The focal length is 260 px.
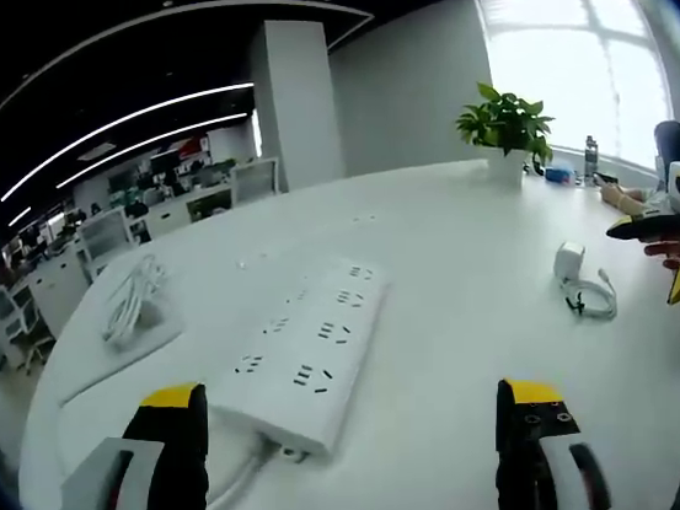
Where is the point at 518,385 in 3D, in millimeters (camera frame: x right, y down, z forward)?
(76, 55, 82)

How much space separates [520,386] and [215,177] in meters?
2.54

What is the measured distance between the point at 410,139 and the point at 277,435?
2.97 meters

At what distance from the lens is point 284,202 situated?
79.8 cm

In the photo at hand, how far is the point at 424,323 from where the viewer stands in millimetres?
222

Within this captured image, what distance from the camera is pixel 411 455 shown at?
0.383ft

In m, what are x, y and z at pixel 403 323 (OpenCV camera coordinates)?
(0.058, 0.063, 0.227)

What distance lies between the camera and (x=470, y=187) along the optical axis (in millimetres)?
705

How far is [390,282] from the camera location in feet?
0.97

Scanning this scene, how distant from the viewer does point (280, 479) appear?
0.358 ft

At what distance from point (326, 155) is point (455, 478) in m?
3.27

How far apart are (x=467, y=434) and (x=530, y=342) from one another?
0.347 ft

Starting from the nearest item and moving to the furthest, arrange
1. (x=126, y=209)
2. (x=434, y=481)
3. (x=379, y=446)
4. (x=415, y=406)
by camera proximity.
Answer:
(x=434, y=481) < (x=379, y=446) < (x=415, y=406) < (x=126, y=209)

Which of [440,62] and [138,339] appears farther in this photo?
[440,62]

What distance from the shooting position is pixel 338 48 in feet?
9.42

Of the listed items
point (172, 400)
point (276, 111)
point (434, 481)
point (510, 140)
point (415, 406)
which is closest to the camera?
point (172, 400)

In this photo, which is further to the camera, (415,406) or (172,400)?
(415,406)

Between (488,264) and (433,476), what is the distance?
0.859 ft

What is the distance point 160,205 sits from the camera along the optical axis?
193.9 centimetres

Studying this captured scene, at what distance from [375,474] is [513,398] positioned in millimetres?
91

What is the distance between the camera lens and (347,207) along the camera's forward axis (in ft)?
2.06

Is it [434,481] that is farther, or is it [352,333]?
[352,333]

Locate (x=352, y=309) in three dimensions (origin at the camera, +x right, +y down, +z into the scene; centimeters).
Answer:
(1.0, 4.6, 21.7)
